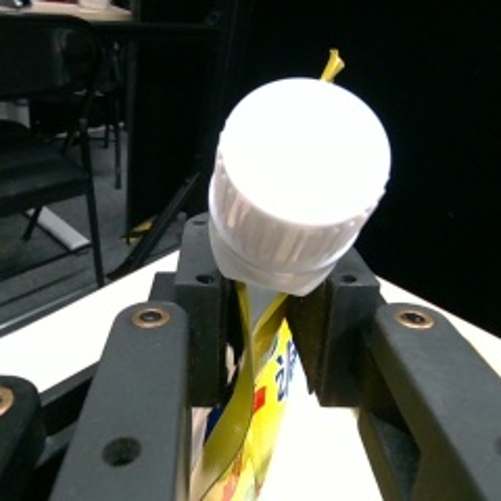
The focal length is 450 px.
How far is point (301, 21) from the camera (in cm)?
109.1
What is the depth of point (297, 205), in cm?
6.5
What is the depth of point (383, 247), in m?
1.129
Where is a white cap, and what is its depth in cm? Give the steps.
Position in the image: (303, 153)
Endpoints: (272, 289), (321, 82)
Apparent span = sqrt((321 - 272)**2 + (289 - 82)**2) = 213 px
True span ~ 3.4 cm
Depth = focal length * true span / apparent span = 450 * 3.4 / 213 = 7.2 cm
